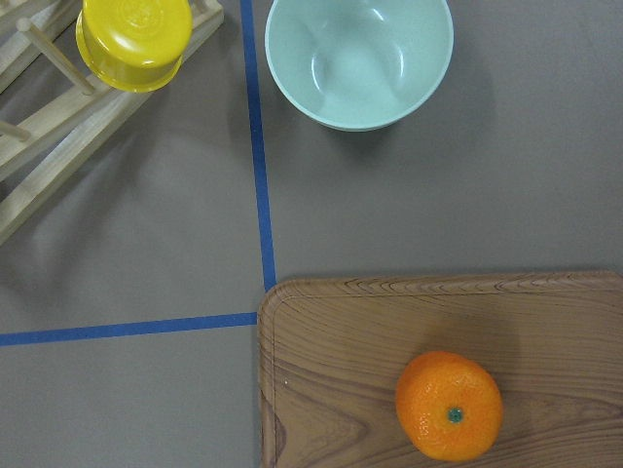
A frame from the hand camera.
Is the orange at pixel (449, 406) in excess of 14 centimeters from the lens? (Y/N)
Y
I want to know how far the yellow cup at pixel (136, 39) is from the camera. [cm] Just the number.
28.4
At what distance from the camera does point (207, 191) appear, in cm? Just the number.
37.7
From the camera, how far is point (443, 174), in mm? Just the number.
367
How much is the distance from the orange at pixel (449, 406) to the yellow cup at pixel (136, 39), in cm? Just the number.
30.6
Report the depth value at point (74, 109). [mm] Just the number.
333
